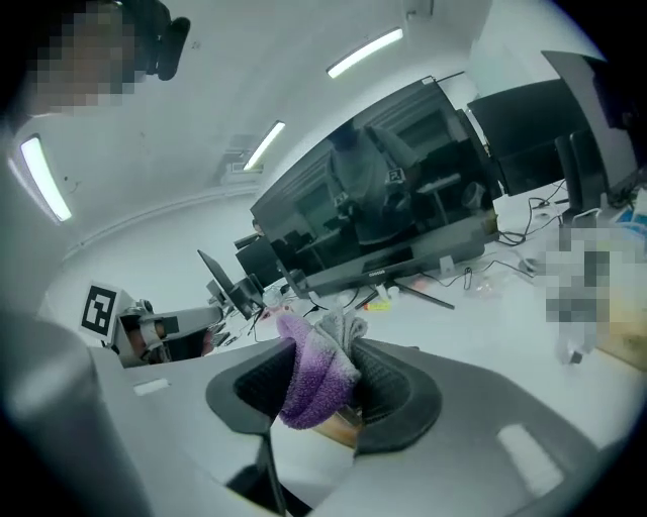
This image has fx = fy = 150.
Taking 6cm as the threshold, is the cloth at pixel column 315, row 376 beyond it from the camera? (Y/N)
Y
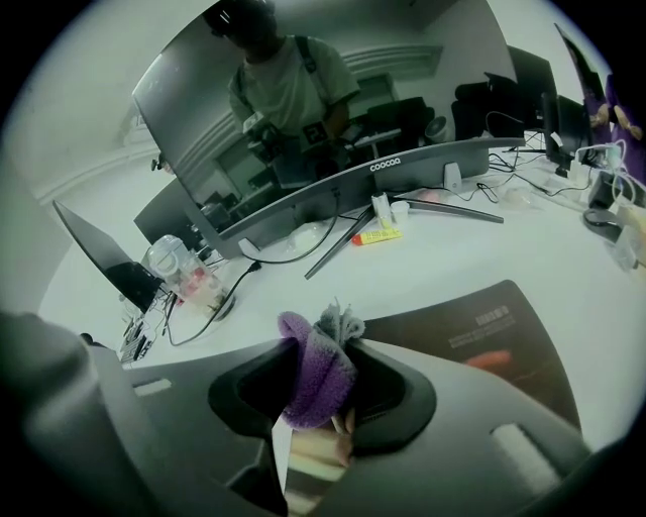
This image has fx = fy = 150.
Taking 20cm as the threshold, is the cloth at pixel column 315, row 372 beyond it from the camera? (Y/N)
N
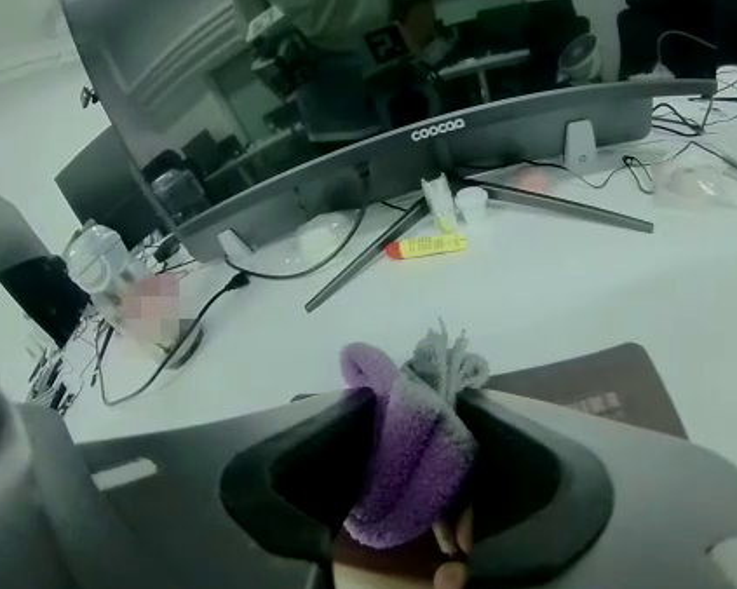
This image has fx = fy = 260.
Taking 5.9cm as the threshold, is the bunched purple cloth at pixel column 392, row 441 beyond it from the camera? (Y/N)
Y
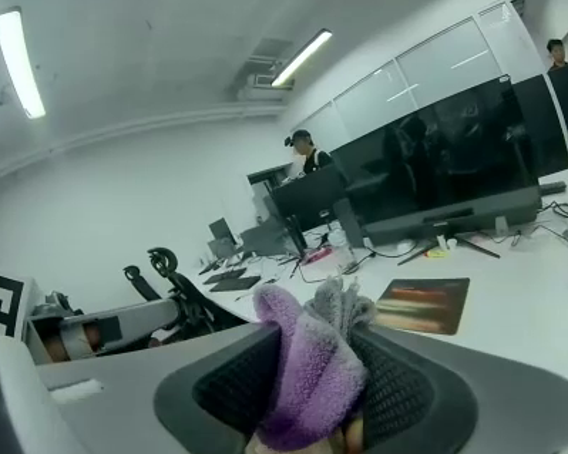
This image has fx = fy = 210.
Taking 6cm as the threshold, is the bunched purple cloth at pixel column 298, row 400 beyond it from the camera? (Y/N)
Y
